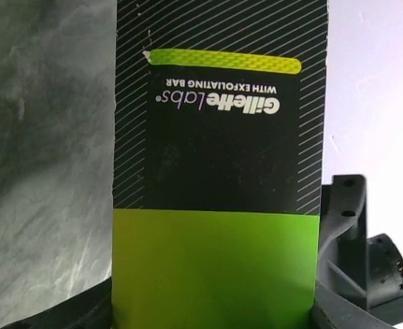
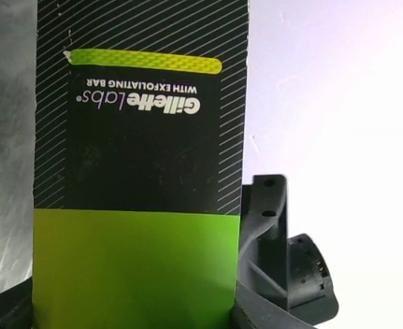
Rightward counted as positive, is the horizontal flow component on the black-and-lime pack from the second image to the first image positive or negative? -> positive
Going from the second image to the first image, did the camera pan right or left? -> left
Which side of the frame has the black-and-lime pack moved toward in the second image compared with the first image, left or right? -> left
